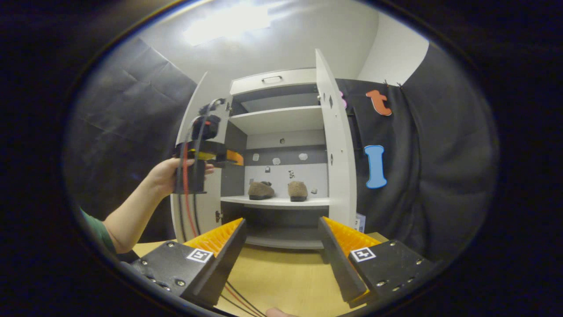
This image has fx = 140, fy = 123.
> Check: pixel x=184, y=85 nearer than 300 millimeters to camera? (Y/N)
N
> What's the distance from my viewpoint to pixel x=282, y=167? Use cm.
81.8 centimeters
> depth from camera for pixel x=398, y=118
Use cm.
73.7 centimeters
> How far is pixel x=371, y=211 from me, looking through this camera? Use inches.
28.7 inches
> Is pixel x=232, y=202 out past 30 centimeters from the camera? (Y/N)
Y
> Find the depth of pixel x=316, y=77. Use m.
0.596 meters
